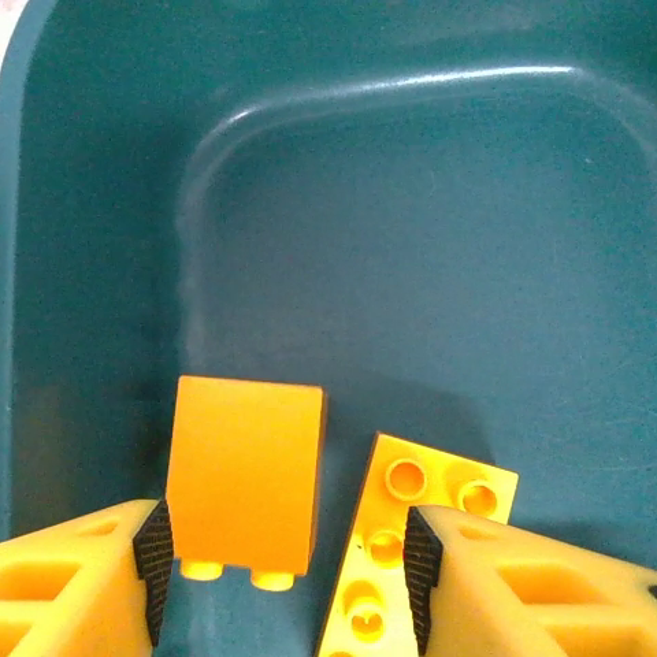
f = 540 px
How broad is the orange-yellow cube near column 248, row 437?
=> about 3.2cm
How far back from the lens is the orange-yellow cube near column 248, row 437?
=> about 11.7cm
